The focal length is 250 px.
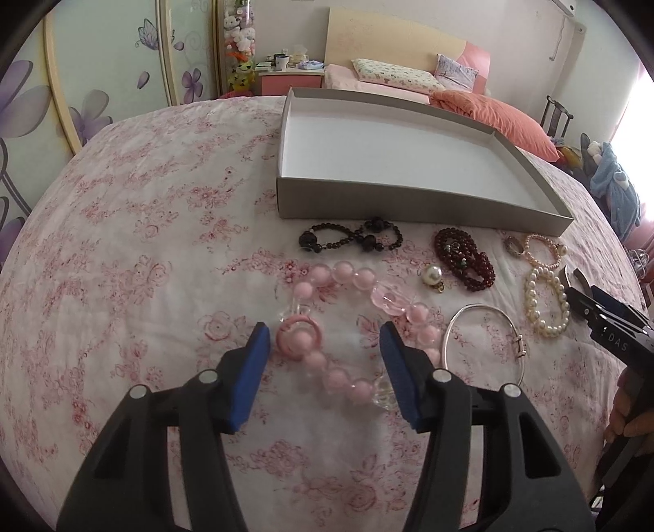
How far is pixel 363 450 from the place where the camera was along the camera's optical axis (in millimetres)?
95

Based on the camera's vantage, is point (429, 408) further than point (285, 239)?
No

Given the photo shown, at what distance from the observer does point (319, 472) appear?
0.088 metres

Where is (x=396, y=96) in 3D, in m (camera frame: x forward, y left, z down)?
(1.212, -0.421, -1.019)

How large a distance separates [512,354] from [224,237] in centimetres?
21.0

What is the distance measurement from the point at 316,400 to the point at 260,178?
16.8 centimetres

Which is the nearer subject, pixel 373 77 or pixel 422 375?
pixel 422 375

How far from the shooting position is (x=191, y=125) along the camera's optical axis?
9.97 inches

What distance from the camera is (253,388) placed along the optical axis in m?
0.082

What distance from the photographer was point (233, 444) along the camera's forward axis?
0.091m

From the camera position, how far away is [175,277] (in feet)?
0.445

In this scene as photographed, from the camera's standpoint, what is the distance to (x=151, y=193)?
0.578 feet

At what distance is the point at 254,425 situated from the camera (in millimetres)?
98

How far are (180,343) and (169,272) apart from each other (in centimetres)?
4.9

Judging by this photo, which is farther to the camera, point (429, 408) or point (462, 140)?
point (462, 140)

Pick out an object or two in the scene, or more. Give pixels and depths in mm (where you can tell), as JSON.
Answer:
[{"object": "pink bead bracelet", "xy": [327, 370]}, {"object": "grey box lid", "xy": [409, 205], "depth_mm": 163}]

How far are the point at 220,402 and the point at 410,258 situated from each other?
142 mm

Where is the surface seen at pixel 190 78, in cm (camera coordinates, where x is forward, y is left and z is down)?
(109.2, 87.3, -121.2)
